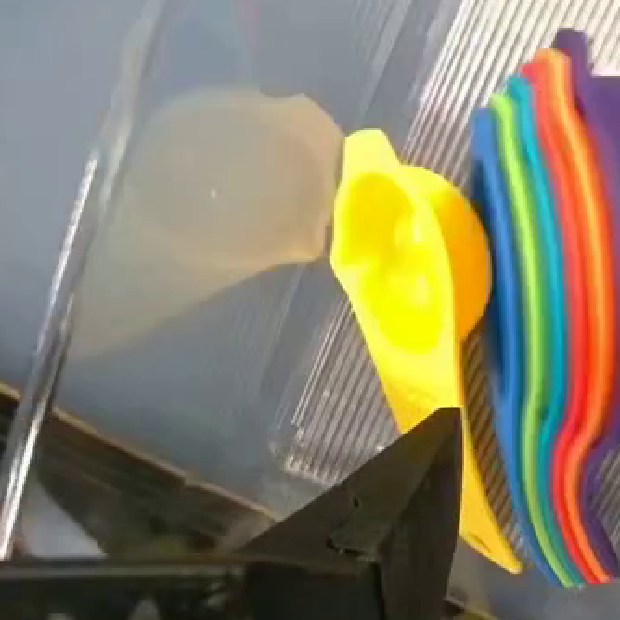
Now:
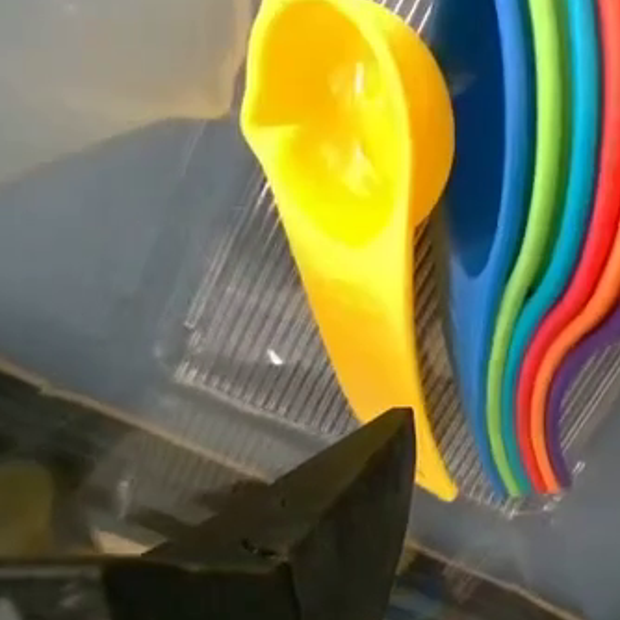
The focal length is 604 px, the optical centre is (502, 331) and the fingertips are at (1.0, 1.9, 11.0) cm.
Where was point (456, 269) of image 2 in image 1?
[494, 389]
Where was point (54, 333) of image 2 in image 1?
[195, 435]
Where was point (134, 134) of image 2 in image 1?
[254, 278]
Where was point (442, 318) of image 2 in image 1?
[491, 432]
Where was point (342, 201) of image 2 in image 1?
[406, 320]
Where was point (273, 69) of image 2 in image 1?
[353, 222]
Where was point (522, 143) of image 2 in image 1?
[514, 280]
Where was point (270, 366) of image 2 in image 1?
[359, 456]
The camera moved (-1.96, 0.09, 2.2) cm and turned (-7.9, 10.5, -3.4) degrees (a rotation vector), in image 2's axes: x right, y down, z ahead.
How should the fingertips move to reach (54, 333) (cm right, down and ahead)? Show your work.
In image 1: (195, 435)
Lens distortion: small, but the point shifts too little to triangulate reliably
Depth: about 16.3 cm
Right of the camera: about -12.3 cm
Down from the camera: about 0.0 cm
Offset = (right, down, depth) - fingertips = (-12.3, 0.0, 16.3) - (1.0, 1.9, 11.0) = (-13.3, -1.9, 5.3) cm
Between the fingers? no
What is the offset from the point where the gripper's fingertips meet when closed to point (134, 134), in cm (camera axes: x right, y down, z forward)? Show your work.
In image 1: (254, 278)
Lens distortion: small, but the point shifts too little to triangulate reliably
Depth: about 14.6 cm
Right of the camera = (x - centre x) * depth / focal length = (134 - 502) * 14.6 / 604 = -8.9 cm
Down from the camera = (y - centre y) * depth / focal length = (134 - 331) * 14.6 / 604 = -4.8 cm
Offset = (right, down, depth) - fingertips = (-8.9, -4.8, 14.6) - (1.0, 1.9, 11.0) = (-9.9, -6.7, 3.6) cm
Between the fingers? no
